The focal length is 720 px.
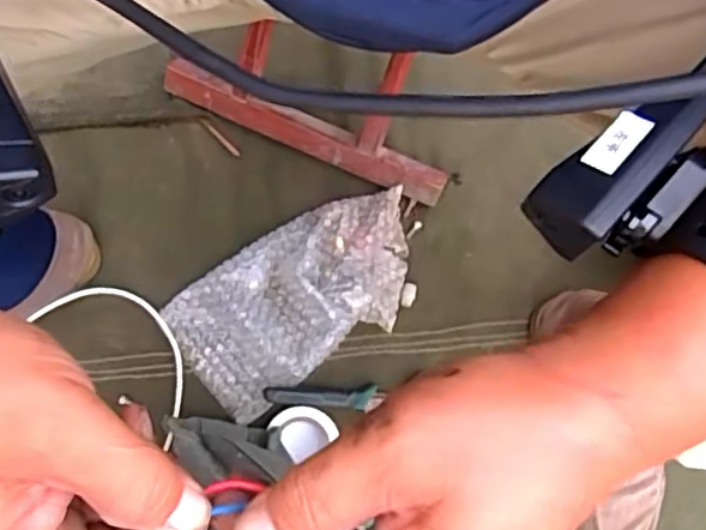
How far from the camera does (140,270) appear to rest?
28.39 inches

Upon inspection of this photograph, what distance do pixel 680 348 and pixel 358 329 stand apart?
20.17 inches

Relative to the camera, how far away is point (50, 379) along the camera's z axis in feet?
0.667

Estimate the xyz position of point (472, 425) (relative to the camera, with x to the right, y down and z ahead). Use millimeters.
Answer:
(34, 46, 209)

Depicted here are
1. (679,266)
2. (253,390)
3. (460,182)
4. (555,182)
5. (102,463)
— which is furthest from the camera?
(460,182)

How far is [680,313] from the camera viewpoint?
0.221m

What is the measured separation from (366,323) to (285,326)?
81 millimetres

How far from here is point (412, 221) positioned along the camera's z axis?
2.486 ft

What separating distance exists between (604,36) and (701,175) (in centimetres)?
14.0

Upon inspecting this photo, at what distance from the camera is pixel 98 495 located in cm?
20.1

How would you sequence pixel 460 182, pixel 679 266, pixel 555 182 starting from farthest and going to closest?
pixel 460 182 → pixel 555 182 → pixel 679 266

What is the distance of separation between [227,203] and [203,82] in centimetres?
12.5

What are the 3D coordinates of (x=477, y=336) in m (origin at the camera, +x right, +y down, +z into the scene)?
(0.124, 0.072, 0.729)

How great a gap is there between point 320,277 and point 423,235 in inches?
4.94

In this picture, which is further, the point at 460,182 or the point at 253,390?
the point at 460,182

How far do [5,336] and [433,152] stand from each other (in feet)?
2.042

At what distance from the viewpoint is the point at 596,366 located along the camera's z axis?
0.223 metres

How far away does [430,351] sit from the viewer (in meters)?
0.718

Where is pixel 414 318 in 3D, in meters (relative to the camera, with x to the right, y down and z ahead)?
(0.061, 0.054, 0.728)

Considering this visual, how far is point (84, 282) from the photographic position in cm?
70.5

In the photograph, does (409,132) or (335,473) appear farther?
(409,132)

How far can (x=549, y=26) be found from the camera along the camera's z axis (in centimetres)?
38.3

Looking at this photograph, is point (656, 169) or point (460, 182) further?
point (460, 182)
